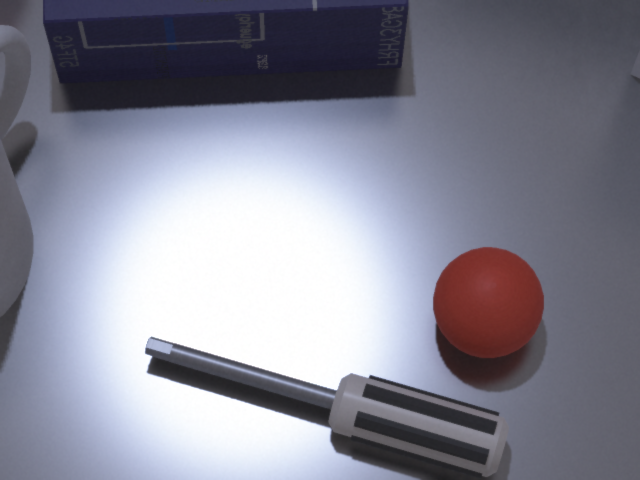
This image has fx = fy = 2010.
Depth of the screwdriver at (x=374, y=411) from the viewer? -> 75.8 cm
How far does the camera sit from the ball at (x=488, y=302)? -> 75.5 cm
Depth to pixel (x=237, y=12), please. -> 77.5 cm
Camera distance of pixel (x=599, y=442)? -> 78.0 cm
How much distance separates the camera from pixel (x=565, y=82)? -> 83.1 cm
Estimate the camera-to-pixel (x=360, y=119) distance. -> 82.4 cm
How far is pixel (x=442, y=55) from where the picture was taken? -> 83.4 cm
